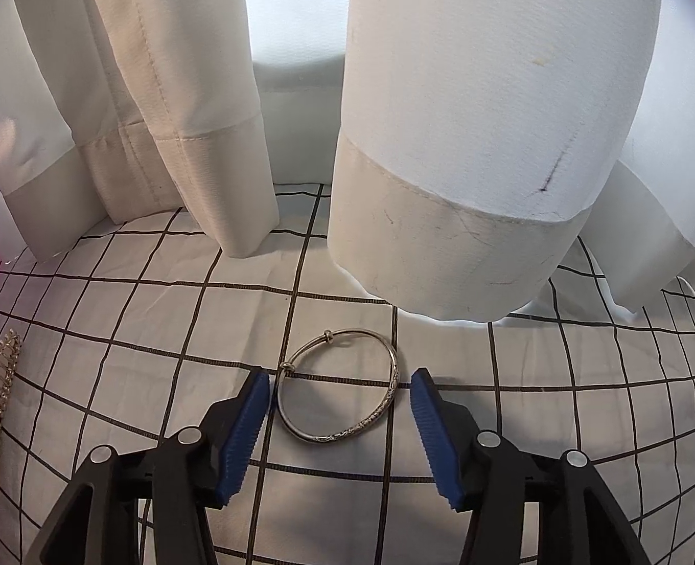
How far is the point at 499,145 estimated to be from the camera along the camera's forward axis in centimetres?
6.6

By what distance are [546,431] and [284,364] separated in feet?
0.399

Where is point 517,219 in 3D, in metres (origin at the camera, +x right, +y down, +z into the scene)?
(0.051, -0.020, 0.085)

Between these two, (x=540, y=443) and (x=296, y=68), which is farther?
(x=296, y=68)

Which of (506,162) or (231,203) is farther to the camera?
(231,203)

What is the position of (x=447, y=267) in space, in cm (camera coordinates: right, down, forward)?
(3.7, -0.6, 11.1)

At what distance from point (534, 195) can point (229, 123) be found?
0.114m

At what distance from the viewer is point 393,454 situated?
10.7 cm

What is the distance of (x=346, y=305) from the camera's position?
148mm

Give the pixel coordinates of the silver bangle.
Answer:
(338, 391)

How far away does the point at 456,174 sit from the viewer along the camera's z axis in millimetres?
79

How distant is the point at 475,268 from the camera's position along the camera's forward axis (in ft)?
0.353

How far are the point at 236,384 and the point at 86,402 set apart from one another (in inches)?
3.39

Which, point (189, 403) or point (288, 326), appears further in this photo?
point (288, 326)

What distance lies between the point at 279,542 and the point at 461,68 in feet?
0.494

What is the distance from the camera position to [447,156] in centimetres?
7.7

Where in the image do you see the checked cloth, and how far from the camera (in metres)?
(542, 442), 0.105 metres

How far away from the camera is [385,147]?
0.090 m

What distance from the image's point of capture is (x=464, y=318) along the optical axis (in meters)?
0.137
